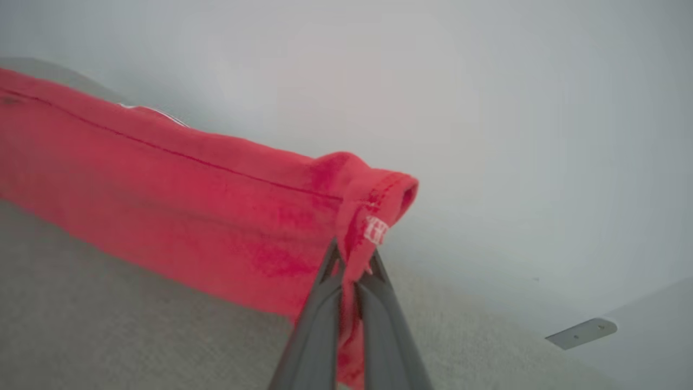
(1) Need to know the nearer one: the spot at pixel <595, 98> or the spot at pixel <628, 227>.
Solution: the spot at pixel <595, 98>
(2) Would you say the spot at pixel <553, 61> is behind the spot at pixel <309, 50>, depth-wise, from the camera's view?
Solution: no
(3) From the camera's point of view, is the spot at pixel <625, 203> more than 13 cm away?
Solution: yes
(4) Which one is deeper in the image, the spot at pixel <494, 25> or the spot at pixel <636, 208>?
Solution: the spot at pixel <636, 208>
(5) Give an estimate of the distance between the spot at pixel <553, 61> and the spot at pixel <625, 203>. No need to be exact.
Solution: 20 cm
